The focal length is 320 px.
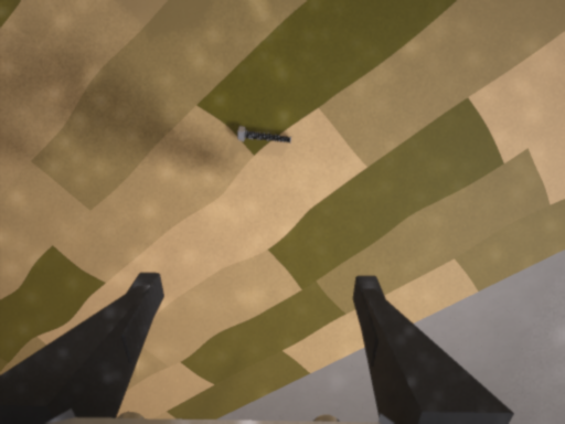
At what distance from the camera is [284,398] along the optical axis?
1.246m

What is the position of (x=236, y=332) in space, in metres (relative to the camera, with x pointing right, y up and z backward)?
(-0.032, -0.083, -0.218)

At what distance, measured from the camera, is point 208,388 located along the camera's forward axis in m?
0.247

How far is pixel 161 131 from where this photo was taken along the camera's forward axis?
0.515 ft

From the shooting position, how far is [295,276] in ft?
0.637

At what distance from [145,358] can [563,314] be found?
4.139ft

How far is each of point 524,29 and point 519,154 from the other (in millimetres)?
55

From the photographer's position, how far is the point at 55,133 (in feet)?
0.524

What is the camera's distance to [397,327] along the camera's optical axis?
0.288 feet

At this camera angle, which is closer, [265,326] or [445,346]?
[265,326]

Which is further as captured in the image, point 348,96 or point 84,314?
point 84,314

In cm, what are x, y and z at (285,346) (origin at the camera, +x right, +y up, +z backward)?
(0.2, -9.4, -22.2)

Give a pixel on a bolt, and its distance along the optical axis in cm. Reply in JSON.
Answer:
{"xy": [257, 136], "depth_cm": 15.1}

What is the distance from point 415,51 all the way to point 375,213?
79mm

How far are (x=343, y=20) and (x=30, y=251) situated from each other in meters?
0.217

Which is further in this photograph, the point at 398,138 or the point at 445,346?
the point at 445,346

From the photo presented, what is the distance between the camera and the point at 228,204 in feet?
0.570

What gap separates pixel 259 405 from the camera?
1.275m
